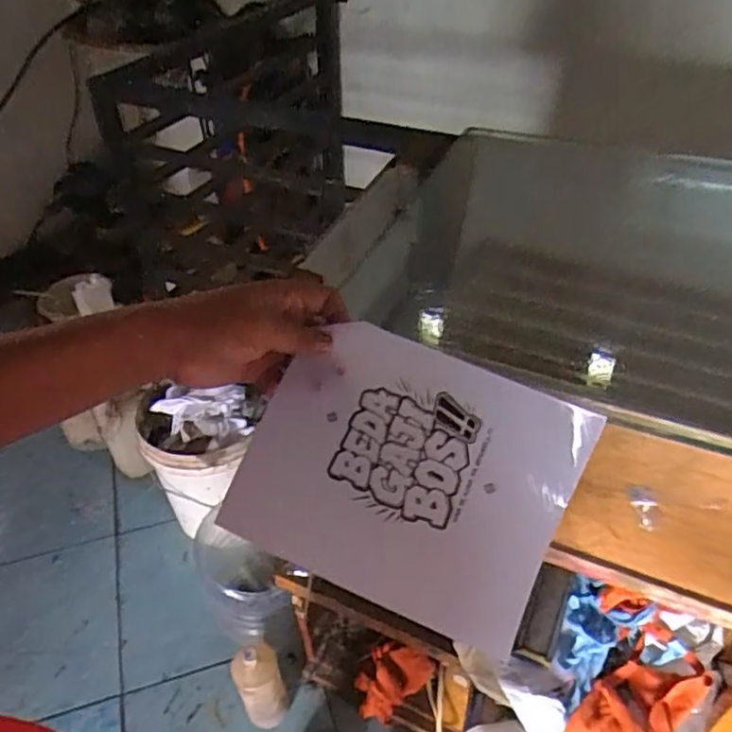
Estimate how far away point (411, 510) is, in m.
0.396
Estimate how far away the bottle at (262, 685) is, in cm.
125.6
